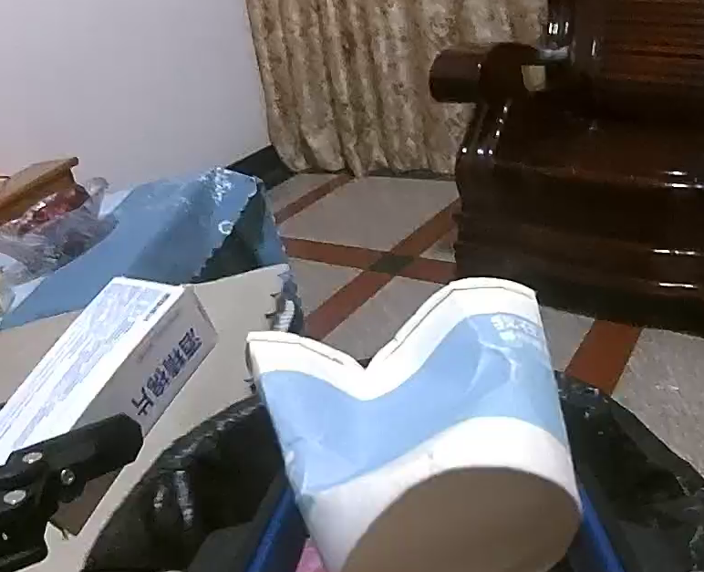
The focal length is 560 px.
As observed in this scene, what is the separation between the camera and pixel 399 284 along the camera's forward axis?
156.9cm

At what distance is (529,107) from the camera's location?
1.320 m

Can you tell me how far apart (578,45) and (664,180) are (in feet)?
2.280

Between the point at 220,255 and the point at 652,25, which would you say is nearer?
the point at 220,255

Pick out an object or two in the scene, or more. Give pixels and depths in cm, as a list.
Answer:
- box (107,366): 19.2 cm

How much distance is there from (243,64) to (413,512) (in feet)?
9.065

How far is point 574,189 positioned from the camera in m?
1.112

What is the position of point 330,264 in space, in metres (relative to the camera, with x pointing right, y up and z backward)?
(-0.069, 0.070, -1.786)

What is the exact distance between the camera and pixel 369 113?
92.61 inches

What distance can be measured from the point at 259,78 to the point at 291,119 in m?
0.280

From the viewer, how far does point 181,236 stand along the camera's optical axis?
981 mm

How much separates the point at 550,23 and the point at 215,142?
5.253 feet

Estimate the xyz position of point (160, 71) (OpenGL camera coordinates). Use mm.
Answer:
(-851, 932, -2212)

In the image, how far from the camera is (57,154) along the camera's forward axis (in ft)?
6.304

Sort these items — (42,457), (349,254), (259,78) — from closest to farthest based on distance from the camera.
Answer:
1. (42,457)
2. (349,254)
3. (259,78)

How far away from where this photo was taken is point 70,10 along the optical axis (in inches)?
71.54

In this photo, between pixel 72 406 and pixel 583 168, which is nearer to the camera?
pixel 72 406

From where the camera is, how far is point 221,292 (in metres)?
0.653
